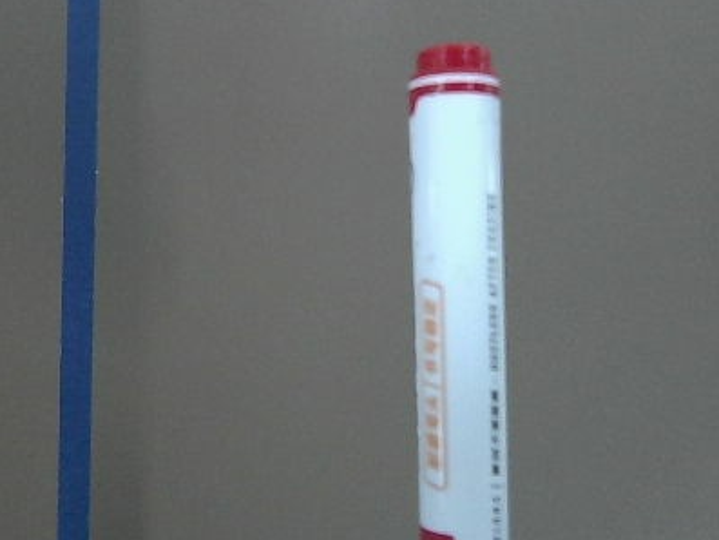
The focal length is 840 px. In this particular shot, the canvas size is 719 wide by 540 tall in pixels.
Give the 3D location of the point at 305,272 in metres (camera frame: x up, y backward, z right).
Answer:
(-0.001, -0.293, -0.019)

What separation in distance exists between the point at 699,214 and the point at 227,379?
18.1 cm

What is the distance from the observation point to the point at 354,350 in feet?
0.97

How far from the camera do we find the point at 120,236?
0.944 ft

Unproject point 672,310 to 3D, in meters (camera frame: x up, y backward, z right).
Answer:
(-0.015, -0.304, 0.115)

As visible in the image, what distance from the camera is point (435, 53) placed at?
12.4cm

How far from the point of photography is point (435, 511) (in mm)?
126

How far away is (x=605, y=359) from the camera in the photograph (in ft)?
0.99

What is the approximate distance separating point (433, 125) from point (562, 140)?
18.7cm

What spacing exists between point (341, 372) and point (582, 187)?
10.9 cm

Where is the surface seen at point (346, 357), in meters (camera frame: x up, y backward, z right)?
(-0.031, -0.295, -0.004)

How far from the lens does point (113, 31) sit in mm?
286

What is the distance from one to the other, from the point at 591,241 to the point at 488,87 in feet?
0.62

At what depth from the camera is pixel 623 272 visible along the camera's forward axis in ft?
0.99

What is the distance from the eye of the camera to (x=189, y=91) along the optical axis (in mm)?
288

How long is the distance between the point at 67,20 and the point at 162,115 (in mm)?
43

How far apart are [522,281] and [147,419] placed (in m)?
0.14

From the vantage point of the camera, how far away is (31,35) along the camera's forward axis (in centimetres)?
28.4
